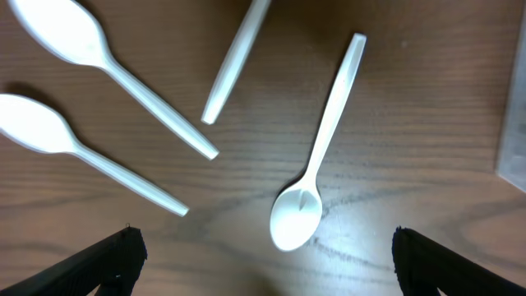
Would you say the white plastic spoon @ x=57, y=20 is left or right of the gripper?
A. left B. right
A
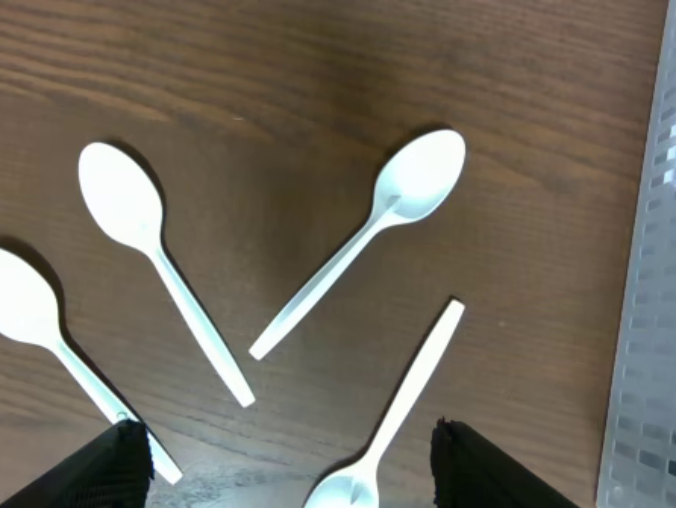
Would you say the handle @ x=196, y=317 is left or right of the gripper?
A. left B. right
A
